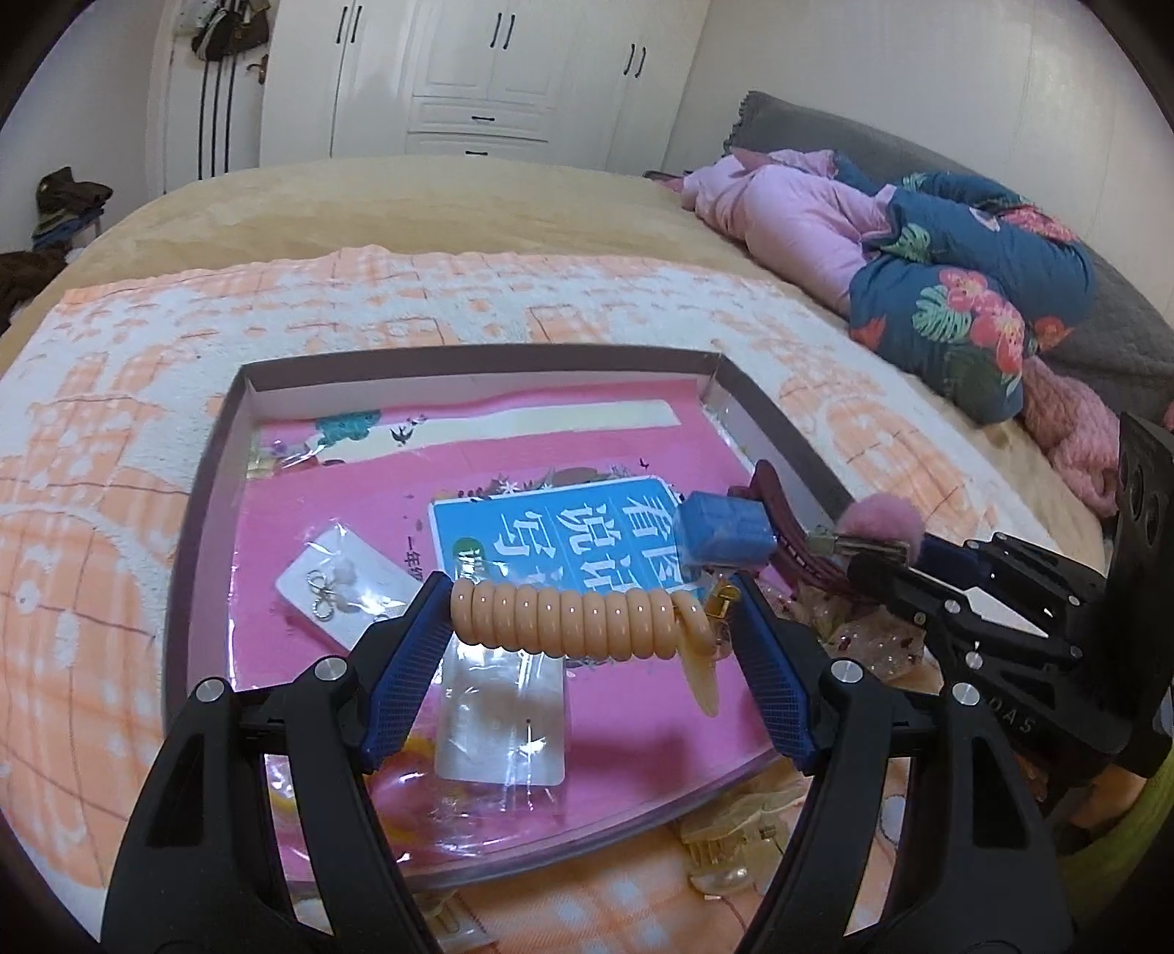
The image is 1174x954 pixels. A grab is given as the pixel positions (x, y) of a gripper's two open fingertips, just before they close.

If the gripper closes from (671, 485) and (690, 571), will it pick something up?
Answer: No

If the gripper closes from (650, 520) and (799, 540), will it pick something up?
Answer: No

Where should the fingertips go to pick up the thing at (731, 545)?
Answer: [[651, 527], [784, 520]]

